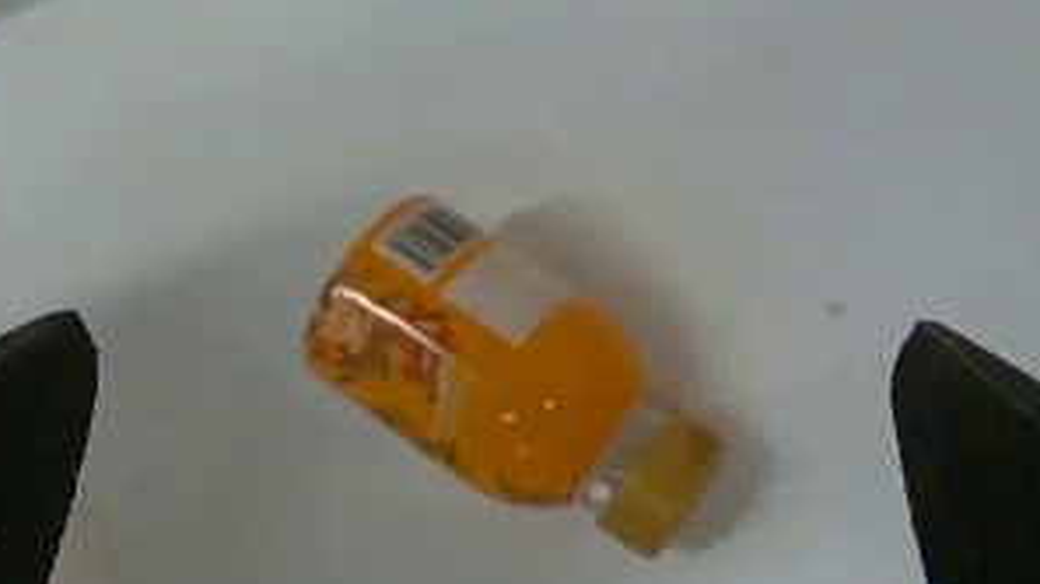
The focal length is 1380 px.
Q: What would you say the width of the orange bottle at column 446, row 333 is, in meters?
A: approximately 0.058 meters
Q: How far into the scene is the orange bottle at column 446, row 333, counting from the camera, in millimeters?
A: approximately 365 millimeters
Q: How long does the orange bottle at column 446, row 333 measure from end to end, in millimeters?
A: approximately 116 millimeters
